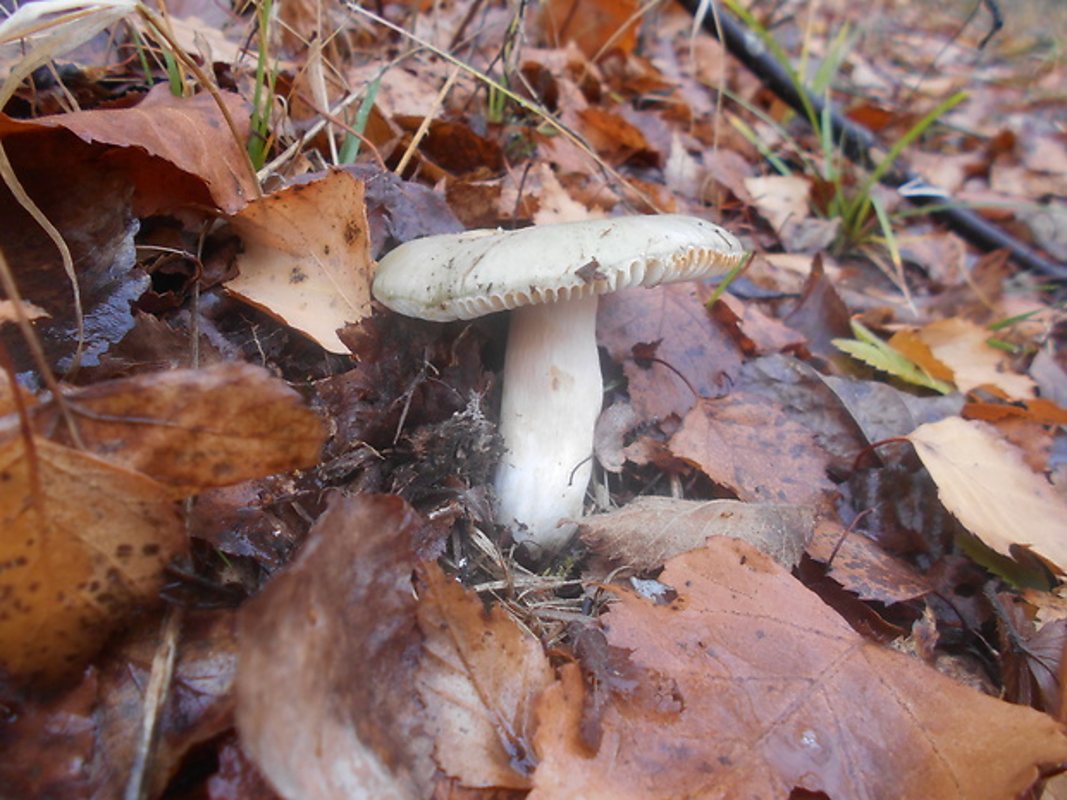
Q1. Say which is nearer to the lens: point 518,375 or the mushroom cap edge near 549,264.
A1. The mushroom cap edge near 549,264.

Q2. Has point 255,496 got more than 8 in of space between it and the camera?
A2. No.

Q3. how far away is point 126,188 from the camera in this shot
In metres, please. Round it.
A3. 0.13 m.

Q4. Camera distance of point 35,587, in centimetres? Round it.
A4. 9 cm.

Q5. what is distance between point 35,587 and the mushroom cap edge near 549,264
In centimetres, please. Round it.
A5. 9 cm.

